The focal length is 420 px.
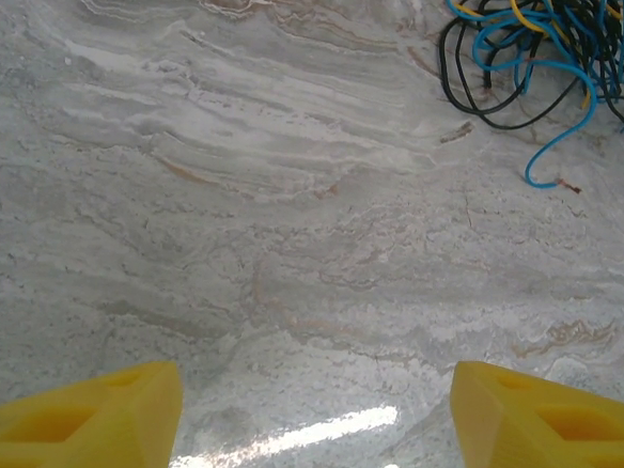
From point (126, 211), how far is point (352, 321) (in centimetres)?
10.2

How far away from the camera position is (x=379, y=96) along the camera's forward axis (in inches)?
7.88

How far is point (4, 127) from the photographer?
0.145 m

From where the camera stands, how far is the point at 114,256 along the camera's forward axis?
15.3cm

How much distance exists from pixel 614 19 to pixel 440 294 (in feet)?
0.635

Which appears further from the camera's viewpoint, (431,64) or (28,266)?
(431,64)

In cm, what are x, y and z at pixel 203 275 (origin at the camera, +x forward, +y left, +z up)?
(16.3, 4.2, -1.6)

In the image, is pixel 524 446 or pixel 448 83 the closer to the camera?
pixel 524 446

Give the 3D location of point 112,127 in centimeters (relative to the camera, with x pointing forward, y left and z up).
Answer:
(15.7, 7.6, 4.0)

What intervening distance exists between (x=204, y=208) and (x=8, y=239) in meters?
0.067

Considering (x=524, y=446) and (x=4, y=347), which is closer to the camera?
(x=524, y=446)

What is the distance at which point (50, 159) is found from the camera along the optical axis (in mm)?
149

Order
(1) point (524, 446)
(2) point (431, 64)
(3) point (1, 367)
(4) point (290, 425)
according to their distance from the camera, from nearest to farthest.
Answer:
(1) point (524, 446), (3) point (1, 367), (4) point (290, 425), (2) point (431, 64)

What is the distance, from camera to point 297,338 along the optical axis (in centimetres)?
17.3

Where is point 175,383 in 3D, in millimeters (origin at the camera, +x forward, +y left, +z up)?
(93, 30, -33)

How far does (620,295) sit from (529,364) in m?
0.079

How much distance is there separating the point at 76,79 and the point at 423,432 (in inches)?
8.04

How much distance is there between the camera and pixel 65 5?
15.6cm

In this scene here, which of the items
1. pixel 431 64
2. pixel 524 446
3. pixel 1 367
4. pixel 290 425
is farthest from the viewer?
pixel 431 64

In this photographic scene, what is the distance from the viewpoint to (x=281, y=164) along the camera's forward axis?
0.588 ft

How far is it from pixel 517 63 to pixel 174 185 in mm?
198

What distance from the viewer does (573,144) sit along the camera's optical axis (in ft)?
0.794

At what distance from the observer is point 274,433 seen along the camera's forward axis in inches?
6.51
